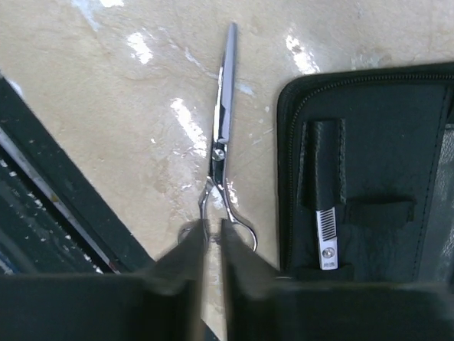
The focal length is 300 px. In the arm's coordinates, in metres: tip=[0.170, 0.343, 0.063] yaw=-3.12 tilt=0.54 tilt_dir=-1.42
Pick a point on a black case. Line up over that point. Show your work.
Black case: at (391, 115)
Spot straight below the gripper: (219, 189)
Gap right in the image ≈ 0.094 m
Gap up in the image ≈ 0.050 m
Image right, in the arm's axes = (cos(yaw), sin(yaw)) = (cos(-3.12), sin(-3.12)) = (-1.000, -0.022)
Image up, in the arm's axes = (-sin(yaw), cos(yaw)) = (0.022, -1.000)
Move = gap right * image right + gap up * image up = 0.094 * (-1.000, -0.022) + 0.050 * (0.022, -1.000) = (-0.093, -0.052) m
Goal = tip + move = (0.170, 0.343) + (-0.093, -0.052) = (0.077, 0.291) m
Length of the move = sqrt((-0.093)^2 + (-0.052)^2) = 0.107 m
Lined up before the move (within 0.02 m)? 0.107 >= 0.02, so no
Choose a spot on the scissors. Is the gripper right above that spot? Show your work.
Scissors: at (217, 180)
Spot straight below the gripper: (219, 189)
Gap right in the image ≈ -0.002 m
Gap up in the image ≈ 0.006 m
Image right, in the arm's axes = (cos(yaw), sin(yaw)) = (cos(-3.12), sin(-3.12)) = (-1.000, -0.022)
Image up, in the arm's axes = (-sin(yaw), cos(yaw)) = (0.022, -1.000)
Move = gap right * image right + gap up * image up = -0.002 * (-1.000, -0.022) + 0.006 * (0.022, -1.000) = (0.002, -0.006) m
Goal = tip + move = (0.170, 0.343) + (0.002, -0.006) = (0.172, 0.337) m
Length of the move = sqrt(0.002^2 + (-0.006)^2) = 0.006 m
Lined up (within 0.02 m)? 0.006 < 0.02, so yes
